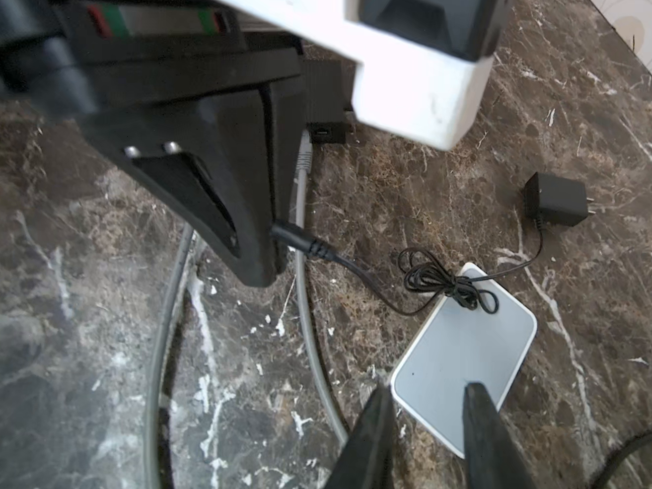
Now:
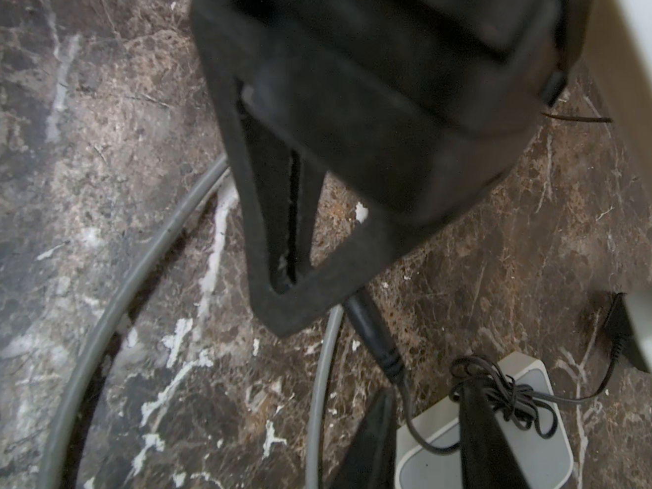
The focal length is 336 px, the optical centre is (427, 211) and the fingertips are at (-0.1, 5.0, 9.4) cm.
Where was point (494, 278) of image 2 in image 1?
[415, 231]
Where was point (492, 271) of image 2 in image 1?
[411, 228]
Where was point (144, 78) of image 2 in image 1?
[108, 248]
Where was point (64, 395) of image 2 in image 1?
[145, 463]
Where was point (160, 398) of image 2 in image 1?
[210, 434]
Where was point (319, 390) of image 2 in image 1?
[317, 372]
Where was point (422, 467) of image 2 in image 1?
[410, 378]
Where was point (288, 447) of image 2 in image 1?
[315, 421]
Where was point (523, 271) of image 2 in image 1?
[436, 214]
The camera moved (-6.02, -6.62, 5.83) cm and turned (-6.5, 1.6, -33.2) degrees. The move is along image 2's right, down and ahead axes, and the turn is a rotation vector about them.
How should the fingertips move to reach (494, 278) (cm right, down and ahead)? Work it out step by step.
Match in image 1: (415, 231)
Lens distortion: small
Corrected for the turn = (415, 231) rotated by (6.5, -1.6, 33.2) degrees = (408, 182)
Shift in y = 182 - 278 = -96 px
Pixels from centre = 182 - 211 = -29 px
Depth = (focal length · move down - pixels from centre · move ahead) / shift = (336 · (-6.62) - (-29) · 5.83) / (-96) = (-2224.32 - (-169.07)) / (-96) = -2055.25 / (-96) = 21.4 cm
Right of the camera ≈ 4.3 cm
Down from the camera ≈ 4.0 cm
From the fingertips = (right, down, depth) - fingertips = (4.3, 4.0, 21.4) - (-0.1, 5.0, 9.4) = (4.4, -1.0, 12.0) cm
Between the fingers? no
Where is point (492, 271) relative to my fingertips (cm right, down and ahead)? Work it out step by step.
Match in image 1: (411, 228)
Lens distortion: small
Corrected for the turn = (411, 228) rotated by (6.5, -1.6, 33.2) degrees = (406, 178)
Shift in y = 178 - 271 = -93 px
Pixels from centre = 178 - 211 = -33 px
Depth = (focal length · move down - pixels from centre · move ahead) / shift = (336 · (-6.62) - (-33) · 5.83) / (-93) = (-2224.32 - (-192.39)) / (-93) = -2031.93 / (-93) = 21.8 cm
Right of the camera ≈ 4.2 cm
Down from the camera ≈ 3.6 cm
From the fingertips = (right, down, depth) - fingertips = (4.2, 3.6, 21.8) - (-0.1, 5.0, 9.4) = (4.3, -1.4, 12.4) cm
Between the fingers? no
